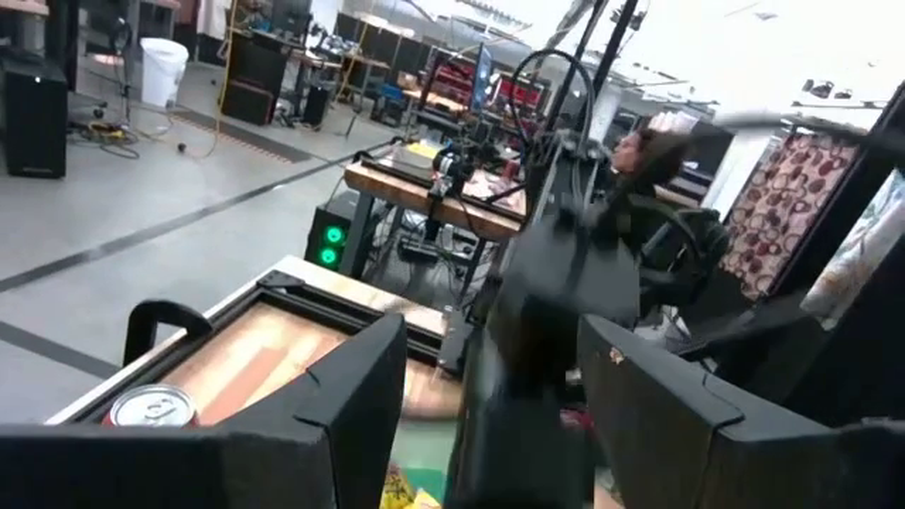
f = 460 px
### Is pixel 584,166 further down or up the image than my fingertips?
Pixel 584,166 is further up in the image.

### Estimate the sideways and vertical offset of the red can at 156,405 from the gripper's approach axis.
Shift 24.4 cm left and 17.2 cm down.

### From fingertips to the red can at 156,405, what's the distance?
Close to 35.7 cm.

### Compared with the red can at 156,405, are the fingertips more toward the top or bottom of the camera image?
The fingertips are closer to the top edge than the red can at 156,405.

